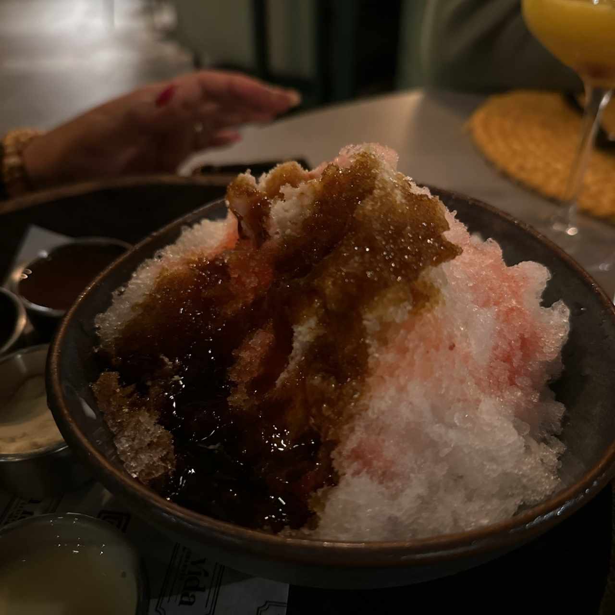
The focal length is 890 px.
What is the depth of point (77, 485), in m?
0.307
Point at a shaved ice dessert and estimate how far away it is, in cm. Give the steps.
Location: (336, 362)
Edges: (100, 336), (547, 384)
Size in the image = √((547 - 100)² + (384 - 336)²) = 450 px
True size ≈ 13.4 cm
Distance from the camera = focal length · true size / size in the image = 890 · 13.4 / 450 = 26.5 cm
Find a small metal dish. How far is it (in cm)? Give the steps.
Location: (26, 269)
Edges: (26, 307), (103, 237)
Size in the image = √((103 - 26)² + (307 - 237)²) = 104 px
True size ≈ 4.5 cm
Distance from the camera = focal length · true size / size in the image = 890 · 4.5 / 104 = 38.5 cm
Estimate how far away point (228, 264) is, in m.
0.280
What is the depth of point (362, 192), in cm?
26.7
